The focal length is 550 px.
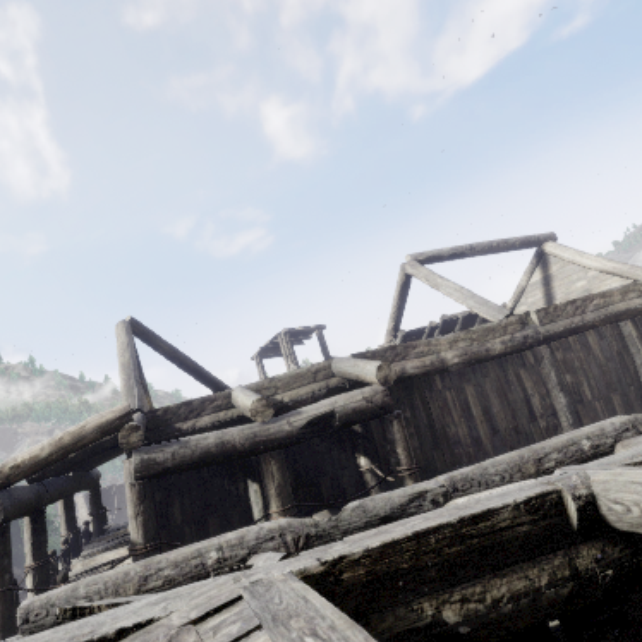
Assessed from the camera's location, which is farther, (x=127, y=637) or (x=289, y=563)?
(x=289, y=563)

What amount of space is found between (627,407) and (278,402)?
27.1ft

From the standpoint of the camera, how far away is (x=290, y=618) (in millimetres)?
2529

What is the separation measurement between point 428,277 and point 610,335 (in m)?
5.16

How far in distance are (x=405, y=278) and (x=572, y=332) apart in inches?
245

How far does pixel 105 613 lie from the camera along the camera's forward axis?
3195mm

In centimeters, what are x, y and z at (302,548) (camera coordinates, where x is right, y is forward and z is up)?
(-19, 530, -231)

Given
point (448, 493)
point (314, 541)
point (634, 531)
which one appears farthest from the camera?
point (448, 493)

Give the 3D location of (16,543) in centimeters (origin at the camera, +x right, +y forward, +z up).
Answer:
(-2719, 4489, -2000)

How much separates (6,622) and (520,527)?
785cm

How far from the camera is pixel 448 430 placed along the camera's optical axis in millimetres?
12215

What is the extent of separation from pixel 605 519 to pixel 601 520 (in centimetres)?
5

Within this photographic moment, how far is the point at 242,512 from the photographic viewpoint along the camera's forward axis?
35.2ft

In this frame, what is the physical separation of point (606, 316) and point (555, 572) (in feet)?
37.6

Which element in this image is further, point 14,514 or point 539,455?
point 14,514

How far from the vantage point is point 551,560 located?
147 inches

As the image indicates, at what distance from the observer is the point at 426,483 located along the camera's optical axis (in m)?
6.03

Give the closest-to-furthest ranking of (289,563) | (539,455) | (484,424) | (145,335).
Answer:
(289,563)
(539,455)
(484,424)
(145,335)

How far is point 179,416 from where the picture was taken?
10.9 m

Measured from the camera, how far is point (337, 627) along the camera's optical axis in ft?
7.60

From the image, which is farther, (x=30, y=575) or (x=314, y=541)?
(x=30, y=575)

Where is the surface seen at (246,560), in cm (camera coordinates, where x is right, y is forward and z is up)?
(-74, 513, -238)

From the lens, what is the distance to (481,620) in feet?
11.4
